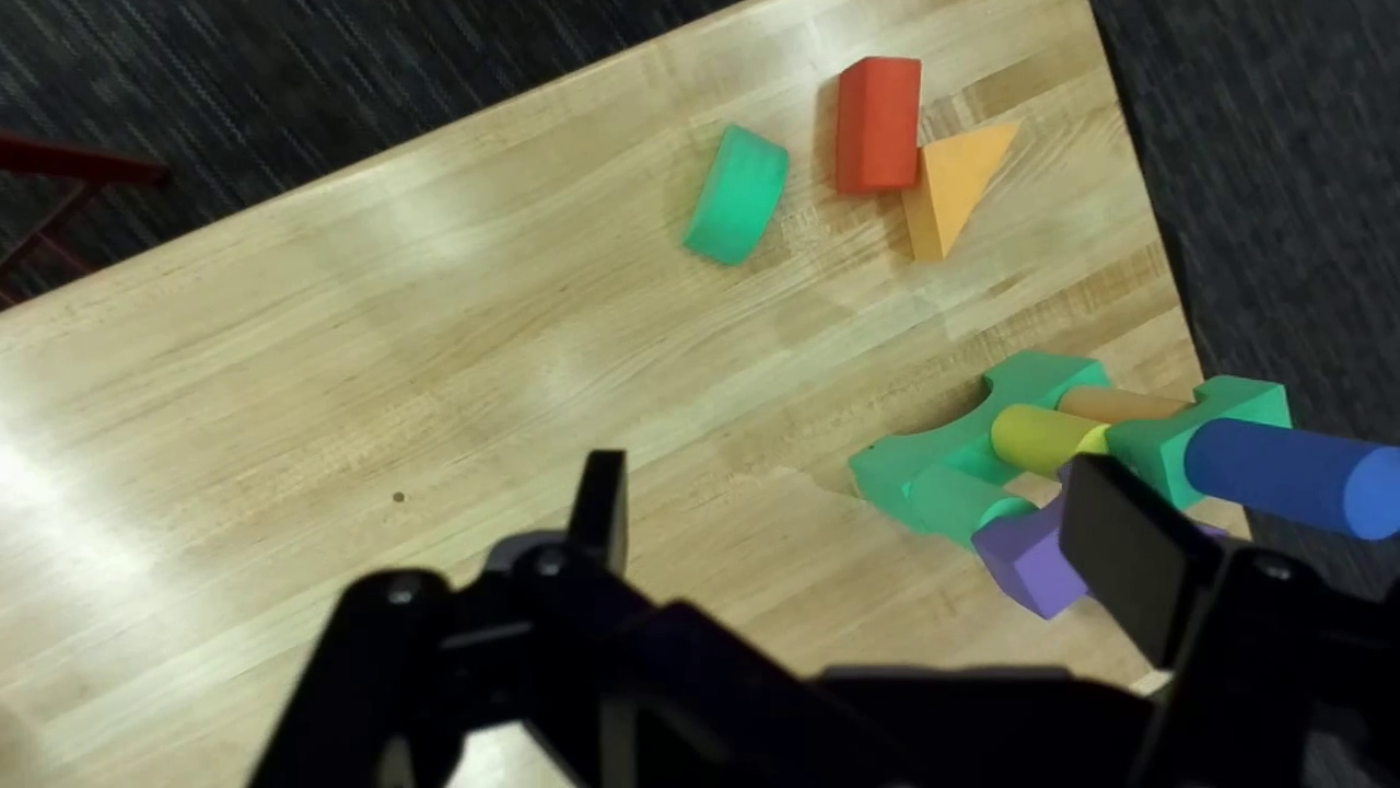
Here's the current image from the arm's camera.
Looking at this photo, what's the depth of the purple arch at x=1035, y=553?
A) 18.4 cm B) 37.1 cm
B)
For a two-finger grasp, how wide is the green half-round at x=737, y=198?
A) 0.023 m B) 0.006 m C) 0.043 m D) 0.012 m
C)
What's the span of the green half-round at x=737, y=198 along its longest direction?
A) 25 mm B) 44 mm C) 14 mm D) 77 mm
D)
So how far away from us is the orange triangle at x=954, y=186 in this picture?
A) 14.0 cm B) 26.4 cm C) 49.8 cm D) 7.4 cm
C)
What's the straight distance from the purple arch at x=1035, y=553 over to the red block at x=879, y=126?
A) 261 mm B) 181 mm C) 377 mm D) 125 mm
A)
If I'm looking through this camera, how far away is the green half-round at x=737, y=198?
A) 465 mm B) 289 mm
A)
